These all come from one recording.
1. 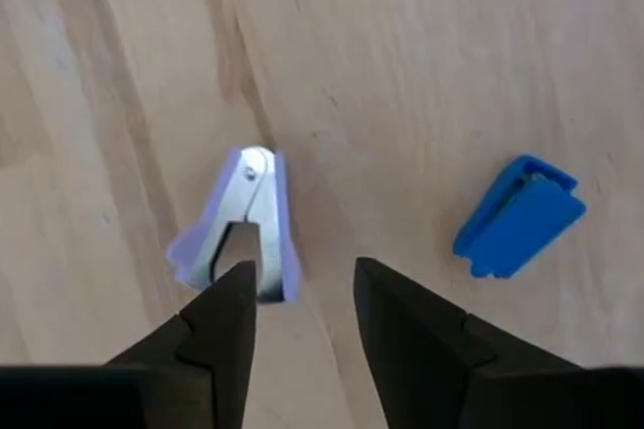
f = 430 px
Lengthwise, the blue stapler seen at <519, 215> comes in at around 0.038 m.
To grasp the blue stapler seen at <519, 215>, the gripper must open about 0.025 m.
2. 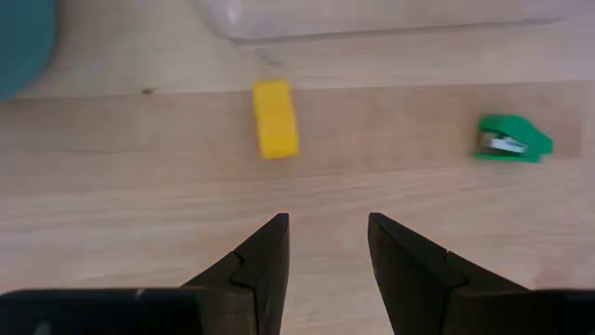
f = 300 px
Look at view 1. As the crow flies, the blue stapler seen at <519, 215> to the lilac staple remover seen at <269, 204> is 0.076 m.
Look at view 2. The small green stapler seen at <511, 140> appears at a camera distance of 0.169 m.
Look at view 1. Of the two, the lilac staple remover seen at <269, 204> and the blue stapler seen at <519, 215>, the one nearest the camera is the blue stapler.
